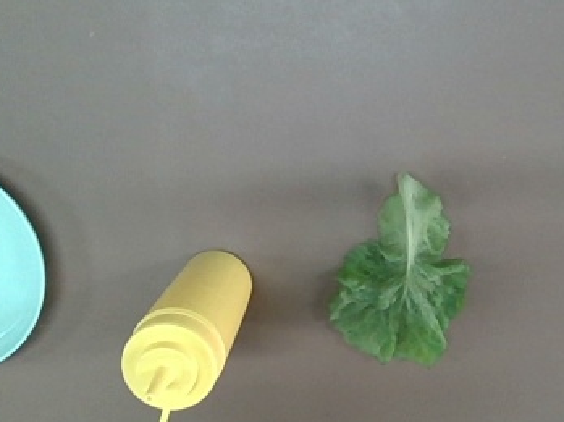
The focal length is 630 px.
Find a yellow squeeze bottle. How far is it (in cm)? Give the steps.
Position in the image: (178, 350)
Edge pixels: (121, 364), (196, 403)
Apparent size = sqrt((196 - 121)**2 + (403 - 364)**2) = 85 px
Real size ~ 5.3 cm
Distance from the camera = focal length * real size / apparent size = 630 * 5.3 / 85 = 39.3 cm
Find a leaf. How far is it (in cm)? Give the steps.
Position in the image: (396, 301)
Edge pixels: (370, 353), (442, 210)
Apparent size = sqrt((442 - 370)**2 + (353 - 210)**2) = 160 px
Real size ~ 14.4 cm
Distance from the camera = focal length * real size / apparent size = 630 * 14.4 / 160 = 56.7 cm
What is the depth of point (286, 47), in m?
0.506
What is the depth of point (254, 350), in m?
0.574
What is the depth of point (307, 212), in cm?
54.2
